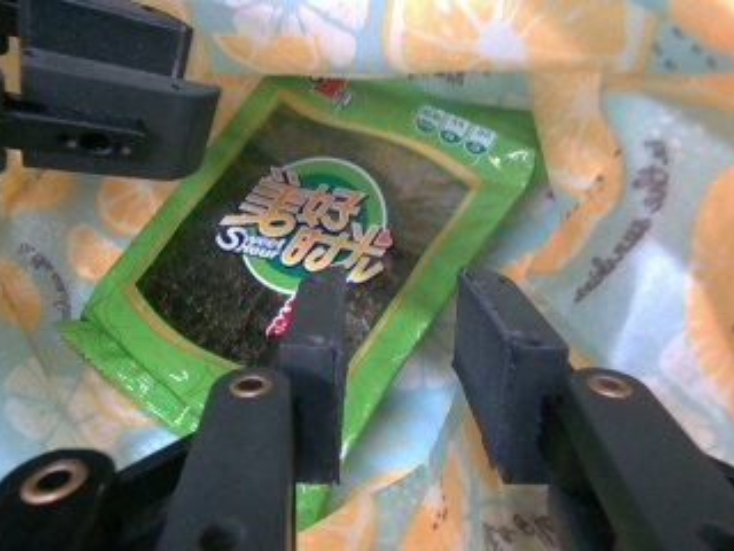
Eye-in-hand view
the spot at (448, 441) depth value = 0.12 m.
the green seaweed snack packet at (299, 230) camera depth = 0.17 m.
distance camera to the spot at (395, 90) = 0.17 m.
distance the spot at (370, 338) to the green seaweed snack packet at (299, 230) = 0.05 m.
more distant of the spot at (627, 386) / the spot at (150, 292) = The spot at (150, 292).
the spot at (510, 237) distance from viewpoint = 0.16 m.
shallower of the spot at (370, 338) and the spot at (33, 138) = The spot at (33, 138).
